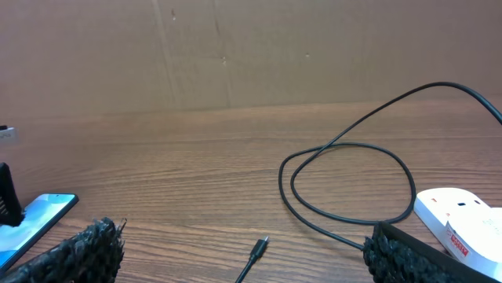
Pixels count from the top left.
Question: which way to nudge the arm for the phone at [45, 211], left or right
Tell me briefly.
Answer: Confirmed: left.

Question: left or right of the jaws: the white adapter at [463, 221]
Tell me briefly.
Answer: I'd say right.

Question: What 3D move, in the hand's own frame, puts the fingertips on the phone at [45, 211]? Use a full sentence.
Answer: It's 30.5 cm to the left, 18.1 cm down and 22.4 cm forward.

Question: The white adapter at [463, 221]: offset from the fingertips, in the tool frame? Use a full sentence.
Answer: The gripper should go 20.6 cm to the right, 10.0 cm down and 11.8 cm forward.

